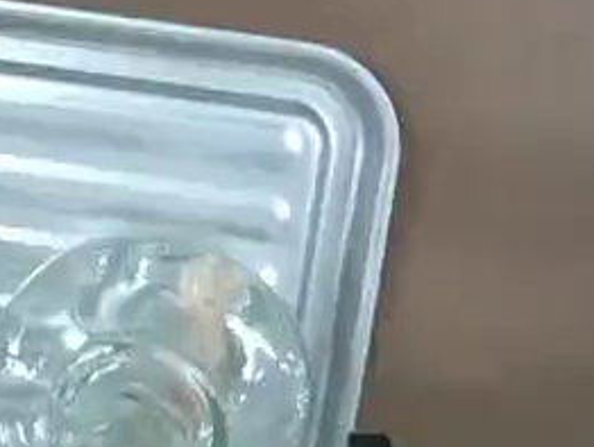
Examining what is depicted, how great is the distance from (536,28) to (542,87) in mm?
16

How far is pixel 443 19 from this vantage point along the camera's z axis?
243mm

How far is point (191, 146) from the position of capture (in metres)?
0.242

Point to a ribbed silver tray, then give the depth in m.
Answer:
(329, 150), 0.245 m

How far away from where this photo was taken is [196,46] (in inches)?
9.23

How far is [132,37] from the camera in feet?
0.763

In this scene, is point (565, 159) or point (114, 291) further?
point (565, 159)

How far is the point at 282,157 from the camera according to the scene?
0.804 ft

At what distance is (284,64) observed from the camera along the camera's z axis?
23.7 centimetres

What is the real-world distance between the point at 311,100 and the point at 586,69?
0.251 feet

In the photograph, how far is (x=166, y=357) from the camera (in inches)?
6.89

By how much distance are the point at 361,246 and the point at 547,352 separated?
66 millimetres

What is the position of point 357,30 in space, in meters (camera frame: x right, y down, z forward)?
(0.016, -0.053, 0.242)

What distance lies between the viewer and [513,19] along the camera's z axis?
0.245 m

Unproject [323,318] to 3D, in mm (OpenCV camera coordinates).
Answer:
(7, 27, 252)

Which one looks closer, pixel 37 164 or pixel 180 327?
pixel 180 327

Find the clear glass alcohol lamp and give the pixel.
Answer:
(143,398)
